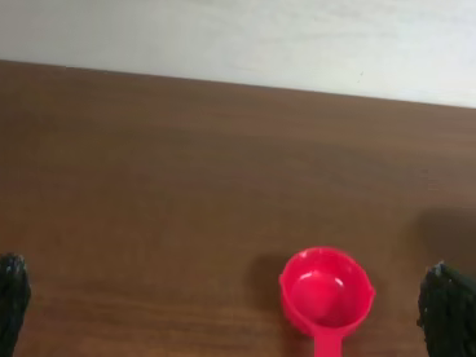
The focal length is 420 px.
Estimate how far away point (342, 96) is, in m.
0.601
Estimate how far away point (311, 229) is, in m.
0.358
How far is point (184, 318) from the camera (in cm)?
27.5
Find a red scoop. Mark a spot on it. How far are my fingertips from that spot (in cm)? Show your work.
Where the fingertips would meet: at (228, 283), depth ≈ 9.5 cm
Red scoop: at (327, 291), depth ≈ 29.3 cm
Forward = object depth - fingertip depth = 29.3 - 9.5 = 19.8 cm
Right of the fingertips ≈ 6.7 cm
Down from the fingertips ≈ 7.6 cm
Total distance = sqrt(forward^2 + right^2 + down^2) = sqrt(19.8^2 + 6.7^2 + 7.6^2) = 22.2 cm
